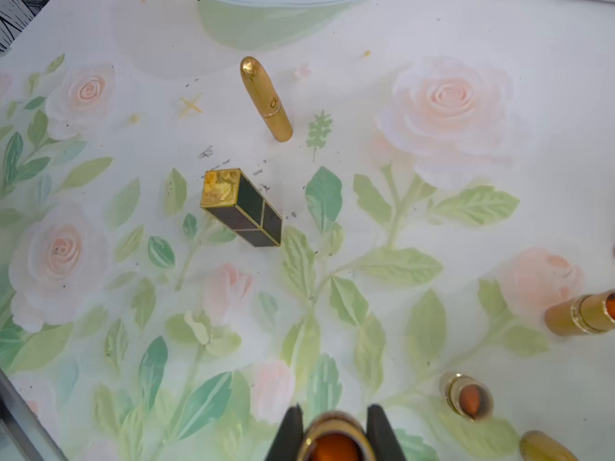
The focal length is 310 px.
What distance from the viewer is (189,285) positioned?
0.263m

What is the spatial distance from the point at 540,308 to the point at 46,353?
38.2cm

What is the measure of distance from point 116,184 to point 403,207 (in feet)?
0.894

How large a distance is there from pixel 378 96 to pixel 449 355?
20.3cm

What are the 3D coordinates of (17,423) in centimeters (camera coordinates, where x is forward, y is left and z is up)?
(26.6, 23.1, -14.4)

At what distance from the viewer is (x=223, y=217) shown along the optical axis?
201 millimetres

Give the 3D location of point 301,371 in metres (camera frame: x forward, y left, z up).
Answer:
(0.217, 0.003, -0.092)

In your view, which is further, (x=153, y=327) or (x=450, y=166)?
(x=153, y=327)

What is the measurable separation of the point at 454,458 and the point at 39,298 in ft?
1.170

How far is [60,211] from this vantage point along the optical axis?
0.329 meters

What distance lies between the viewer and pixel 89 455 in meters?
0.240

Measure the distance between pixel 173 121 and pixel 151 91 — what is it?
53mm

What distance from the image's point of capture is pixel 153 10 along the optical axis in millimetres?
398

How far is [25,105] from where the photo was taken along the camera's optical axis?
400 mm

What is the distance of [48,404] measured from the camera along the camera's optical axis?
0.263 metres

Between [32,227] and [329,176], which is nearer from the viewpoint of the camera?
[329,176]

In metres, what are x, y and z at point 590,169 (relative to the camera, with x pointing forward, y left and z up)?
(0.205, -0.200, 0.040)

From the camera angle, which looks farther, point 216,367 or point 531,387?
point 216,367

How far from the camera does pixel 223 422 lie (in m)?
0.220

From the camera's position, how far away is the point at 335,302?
0.739 ft

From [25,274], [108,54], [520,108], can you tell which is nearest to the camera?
[520,108]

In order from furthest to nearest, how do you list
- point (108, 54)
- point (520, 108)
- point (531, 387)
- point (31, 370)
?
1. point (108, 54)
2. point (31, 370)
3. point (520, 108)
4. point (531, 387)

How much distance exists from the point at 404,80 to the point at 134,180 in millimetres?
265
